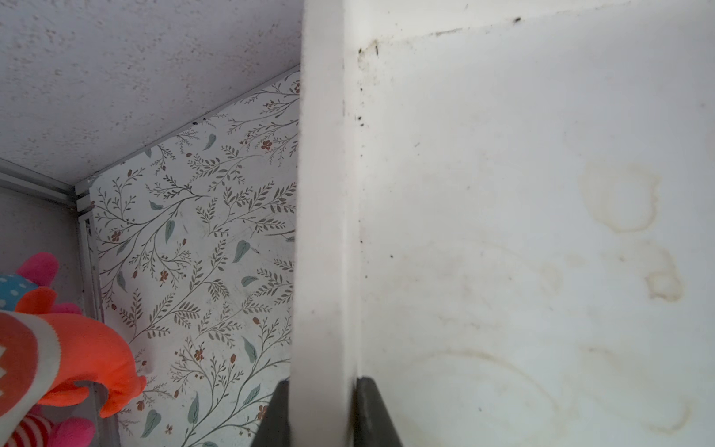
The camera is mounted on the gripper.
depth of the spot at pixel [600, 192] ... 11 centimeters
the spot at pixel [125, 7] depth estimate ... 30 centimeters
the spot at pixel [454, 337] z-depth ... 11 centimeters
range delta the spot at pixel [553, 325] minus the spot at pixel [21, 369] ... -12 centimeters
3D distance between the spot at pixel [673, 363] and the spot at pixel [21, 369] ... 40 centimeters
